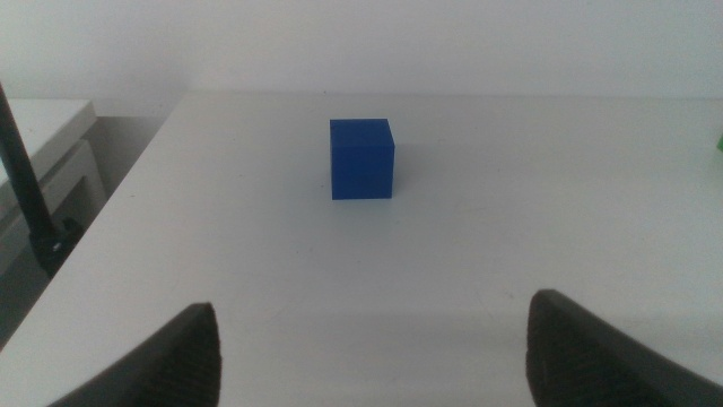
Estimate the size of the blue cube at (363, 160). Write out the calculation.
Real size ~ 6.8 cm
Endpoints: (362, 119), (364, 198)
Apparent size = sqrt((364 - 362)**2 + (198 - 119)**2) = 79 px
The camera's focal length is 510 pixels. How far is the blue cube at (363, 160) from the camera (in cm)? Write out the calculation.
Distance from the camera = focal length * real size / apparent size = 510 * 6.8 / 79 = 43.9 cm
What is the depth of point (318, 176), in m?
0.47
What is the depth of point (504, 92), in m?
0.63
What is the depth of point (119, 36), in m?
0.58
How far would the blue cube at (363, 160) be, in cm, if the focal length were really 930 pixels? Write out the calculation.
Distance from the camera = focal length * real size / apparent size = 930 * 6.8 / 79 = 80.1 cm
